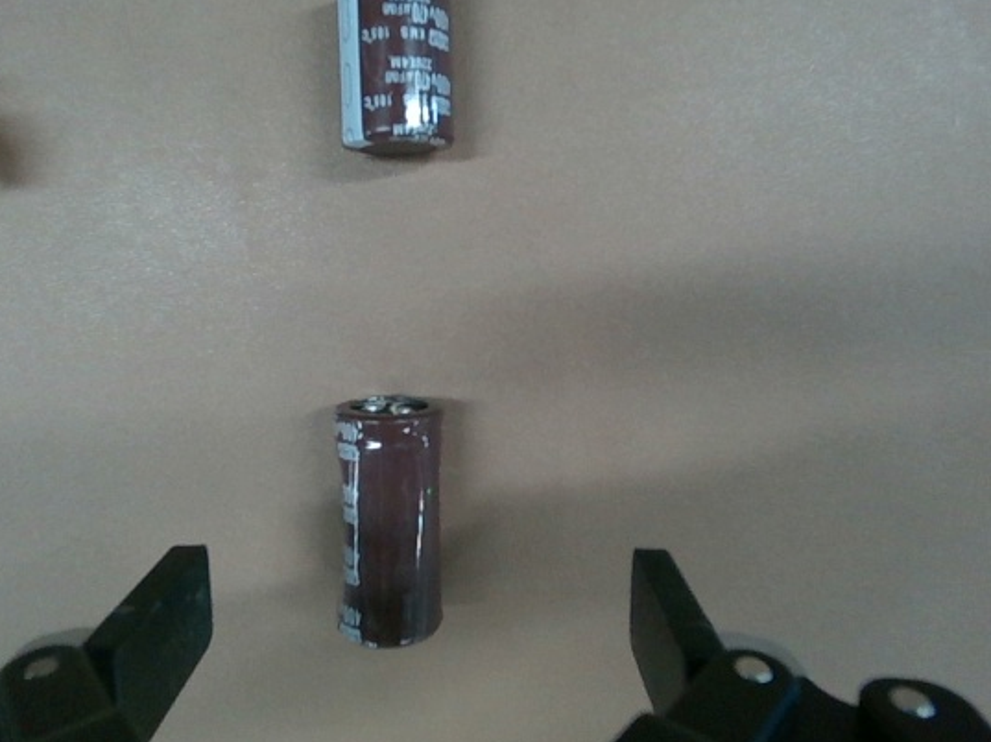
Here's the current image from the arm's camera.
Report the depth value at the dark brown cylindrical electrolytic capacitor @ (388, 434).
7.2 in
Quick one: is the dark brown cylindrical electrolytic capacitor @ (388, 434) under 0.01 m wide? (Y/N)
N
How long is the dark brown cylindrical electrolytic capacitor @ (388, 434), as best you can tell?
2.6 in
